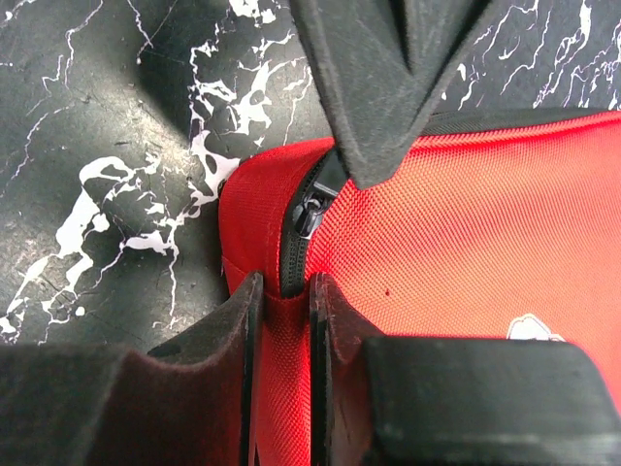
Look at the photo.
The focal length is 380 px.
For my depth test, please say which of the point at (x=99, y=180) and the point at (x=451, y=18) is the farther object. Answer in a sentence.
The point at (x=99, y=180) is farther.
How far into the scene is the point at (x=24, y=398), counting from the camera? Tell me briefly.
3.0 cm from the camera.
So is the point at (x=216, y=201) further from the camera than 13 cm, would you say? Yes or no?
yes
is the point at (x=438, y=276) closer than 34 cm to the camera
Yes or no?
yes
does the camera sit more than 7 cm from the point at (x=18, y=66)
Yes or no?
yes
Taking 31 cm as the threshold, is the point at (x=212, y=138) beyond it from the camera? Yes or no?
no
